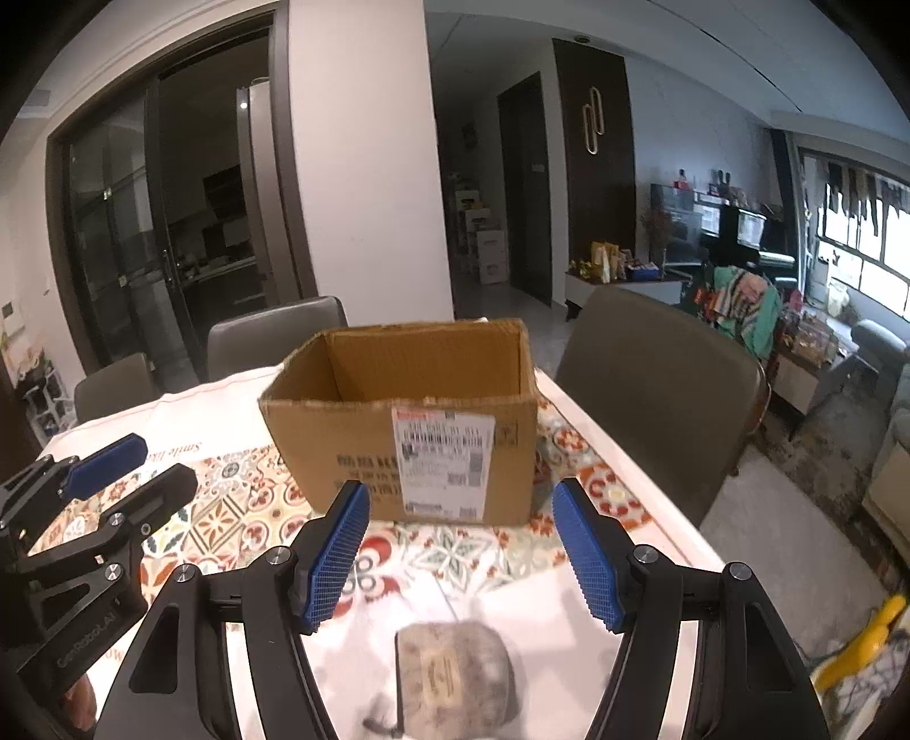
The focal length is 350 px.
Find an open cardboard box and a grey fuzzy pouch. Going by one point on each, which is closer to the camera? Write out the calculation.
Open cardboard box: at (410, 438), depth ≈ 26.0 cm
Grey fuzzy pouch: at (455, 677), depth ≈ 18.5 cm
Comparison: 18.5 < 26.0
Closer to the camera: grey fuzzy pouch
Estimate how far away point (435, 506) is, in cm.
30.6
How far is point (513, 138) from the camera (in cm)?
265.2
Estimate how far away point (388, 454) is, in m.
0.272
